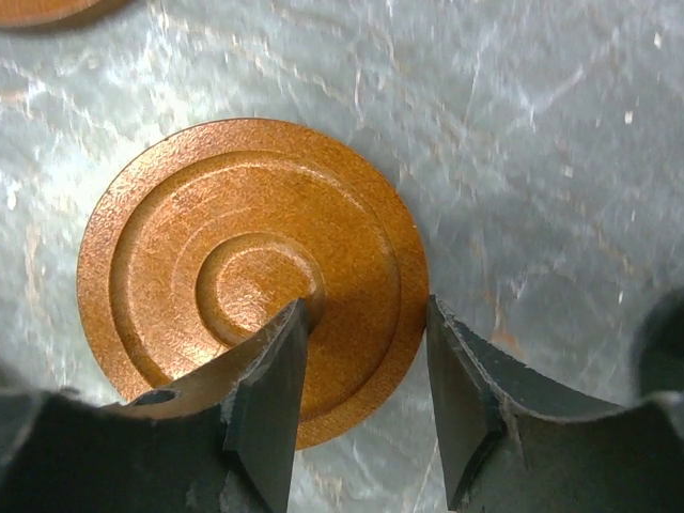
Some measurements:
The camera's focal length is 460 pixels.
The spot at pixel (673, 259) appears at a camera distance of 15.9 cm.
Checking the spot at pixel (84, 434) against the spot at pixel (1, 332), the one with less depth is the spot at pixel (84, 434).
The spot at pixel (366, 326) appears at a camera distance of 15.6 cm.
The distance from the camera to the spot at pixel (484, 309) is 16.1 cm.
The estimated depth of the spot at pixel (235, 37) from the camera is 14.6 cm.
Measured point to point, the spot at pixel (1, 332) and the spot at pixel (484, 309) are 16.5 cm apart.
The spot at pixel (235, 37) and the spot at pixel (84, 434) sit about 13.8 cm from each other.
